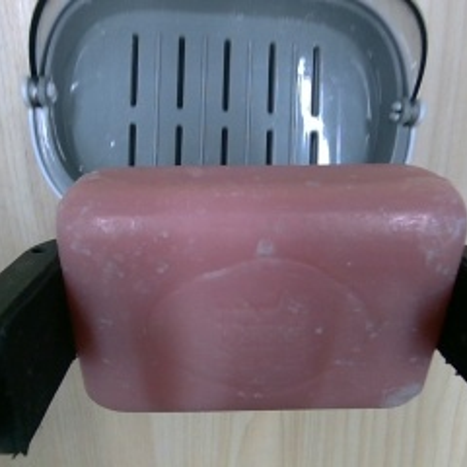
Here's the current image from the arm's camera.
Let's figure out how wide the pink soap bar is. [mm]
about 50 millimeters
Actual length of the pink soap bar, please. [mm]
about 73 millimeters
